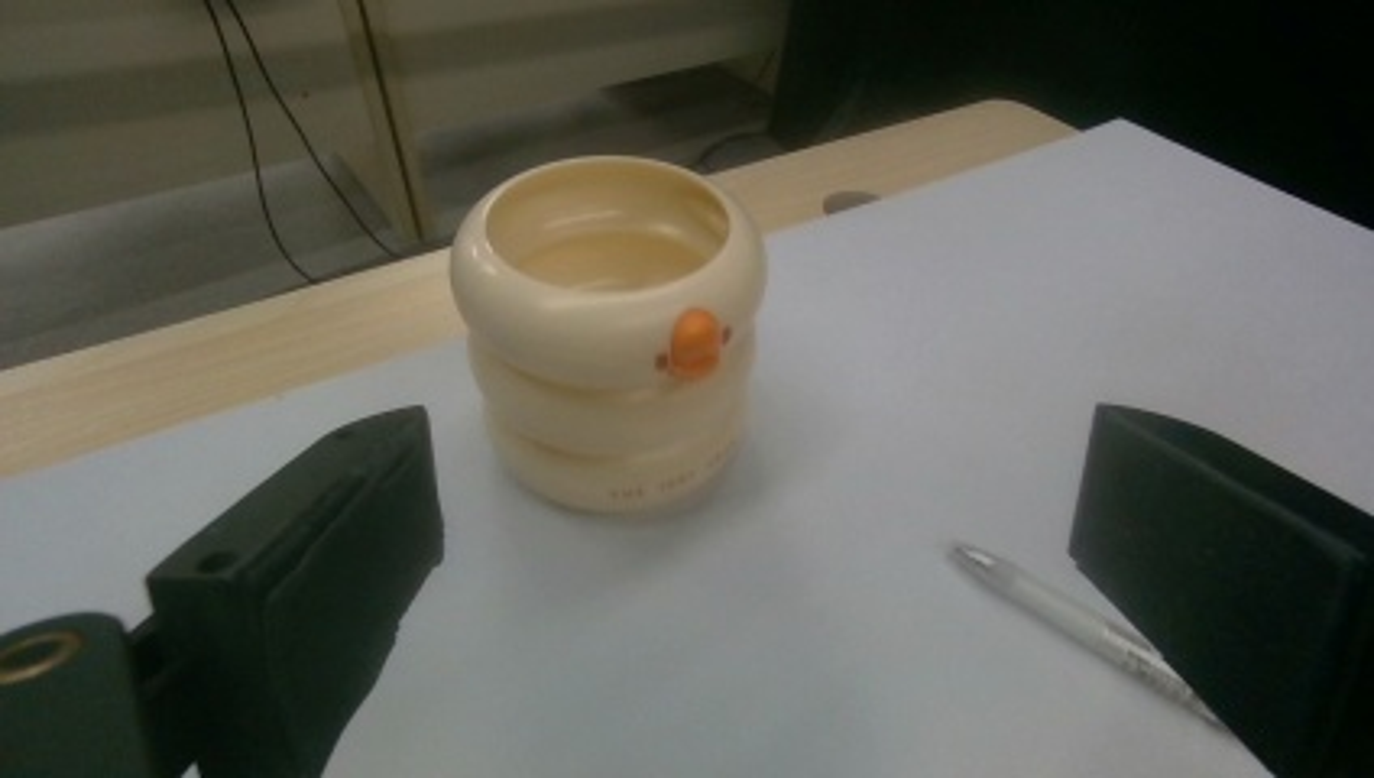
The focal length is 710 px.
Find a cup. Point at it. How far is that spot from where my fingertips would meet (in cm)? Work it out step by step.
Where the fingertips would meet: at (747, 435), depth ≈ 11.4 cm
Cup: at (607, 335), depth ≈ 20.1 cm
Forward = object depth − fingertip depth = 20.1 − 11.4 = 8.7 cm
Right of the fingertips ≈ -3.2 cm
Down from the fingertips ≈ -2.3 cm
Distance = √(forward² + right² + down²) = √(8.7² + (-3.2)² + (-2.3)²) = 9.6 cm
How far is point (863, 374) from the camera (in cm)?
32.7
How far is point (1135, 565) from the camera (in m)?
0.082
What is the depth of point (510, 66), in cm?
140.3
